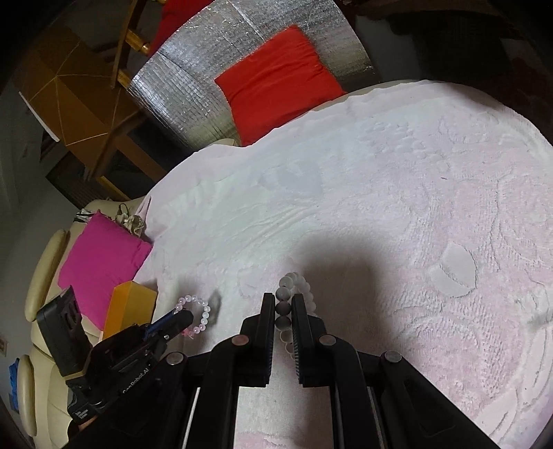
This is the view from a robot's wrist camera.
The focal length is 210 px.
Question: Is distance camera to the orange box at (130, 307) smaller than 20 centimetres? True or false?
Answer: False.

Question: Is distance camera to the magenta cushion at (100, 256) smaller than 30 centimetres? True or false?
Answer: False.

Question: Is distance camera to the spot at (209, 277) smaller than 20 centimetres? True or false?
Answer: False.

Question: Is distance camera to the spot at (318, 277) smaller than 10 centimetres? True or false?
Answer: False.

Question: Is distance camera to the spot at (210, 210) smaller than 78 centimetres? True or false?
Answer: True.

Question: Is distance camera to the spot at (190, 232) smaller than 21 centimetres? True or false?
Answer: False.

